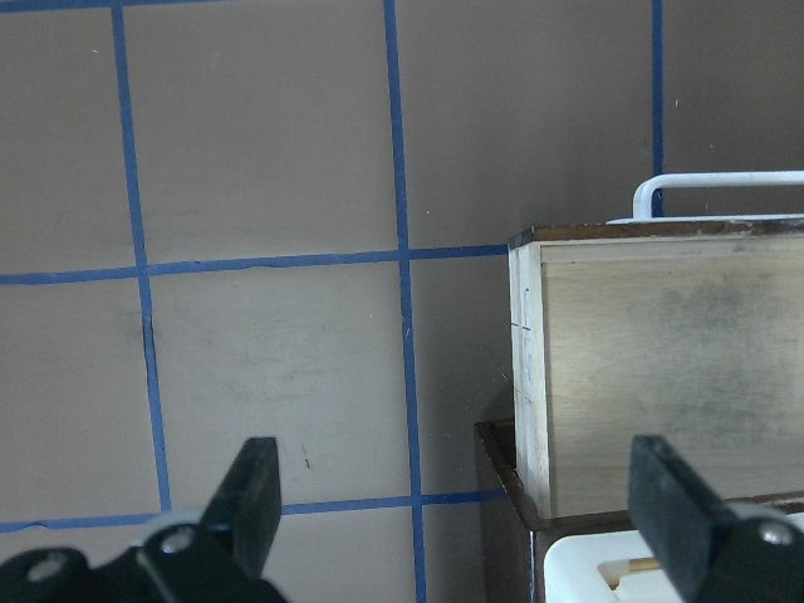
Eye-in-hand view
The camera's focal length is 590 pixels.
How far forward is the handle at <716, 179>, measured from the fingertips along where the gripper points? The handle at <716, 179>: 259 millimeters.
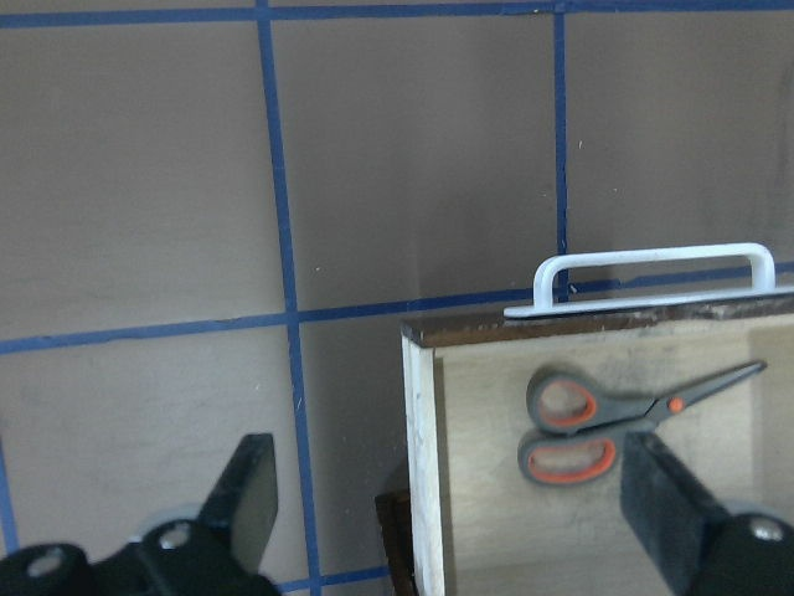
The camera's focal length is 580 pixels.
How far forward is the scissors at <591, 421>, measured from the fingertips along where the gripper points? The scissors at <591, 421>: 225 millimeters.
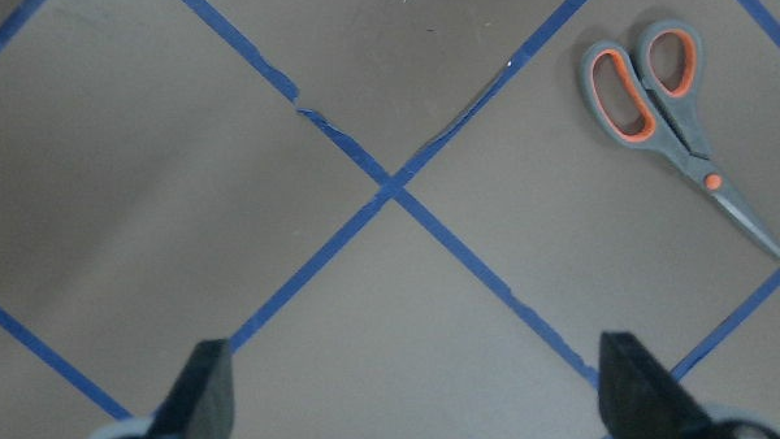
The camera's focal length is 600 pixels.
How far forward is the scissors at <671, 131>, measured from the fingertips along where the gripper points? The scissors at <671, 131>: 225 millimeters.
